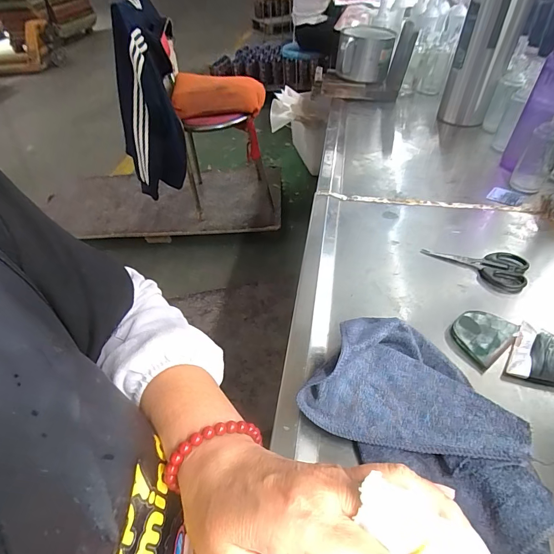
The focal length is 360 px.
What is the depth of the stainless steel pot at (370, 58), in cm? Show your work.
Edge pixels: (337, 53), (393, 53)
Real size parallel to the image plane ≈ 14.0 cm
Apparent size = 393 − 337 = 56 px
Distance from the camera = focal length × real size ÷ apparent size = 360 × 14.0 ÷ 56 = 90.0 cm
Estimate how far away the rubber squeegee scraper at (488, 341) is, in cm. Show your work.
Edge pixels: (518, 325), (478, 369)
Real size parallel to the image plane ≈ 6.8 cm
Apparent size = √((518 − 478)² + (369 − 325)²) = 59 px
Distance from the camera = focal length × real size ÷ apparent size = 360 × 6.8 ÷ 59 = 41.5 cm
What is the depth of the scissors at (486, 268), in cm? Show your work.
Edge pixels: (421, 252), (529, 265)
Real size parallel to the image plane ≈ 15.2 cm
Apparent size = √((529 − 421)² + (265 − 252)²) = 109 px
Distance from the camera = focal length × real size ÷ apparent size = 360 × 15.2 ÷ 109 = 50.2 cm
